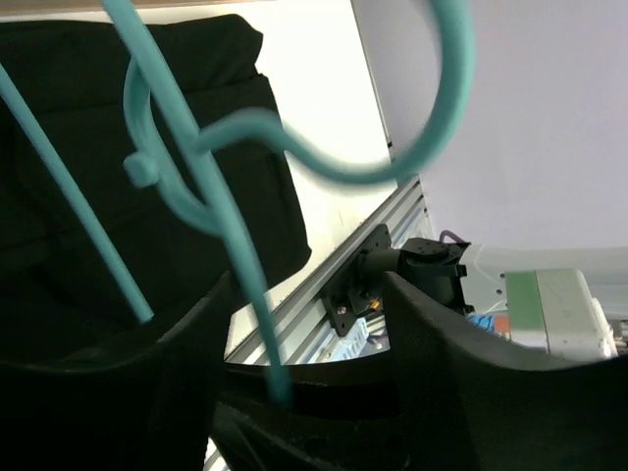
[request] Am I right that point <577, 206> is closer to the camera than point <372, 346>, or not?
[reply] no
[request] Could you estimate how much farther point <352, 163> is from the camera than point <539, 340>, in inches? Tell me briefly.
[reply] Approximately 17.1 inches.
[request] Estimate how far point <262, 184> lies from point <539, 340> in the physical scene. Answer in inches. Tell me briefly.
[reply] Around 10.9 inches, point to point.
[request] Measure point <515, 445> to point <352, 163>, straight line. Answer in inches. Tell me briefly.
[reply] ~19.6 inches
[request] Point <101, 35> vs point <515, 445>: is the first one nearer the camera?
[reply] no
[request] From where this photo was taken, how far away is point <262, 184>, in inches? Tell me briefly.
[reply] Depth: 13.7 inches.
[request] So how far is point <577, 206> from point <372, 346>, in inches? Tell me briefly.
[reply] Close to 17.1 inches.
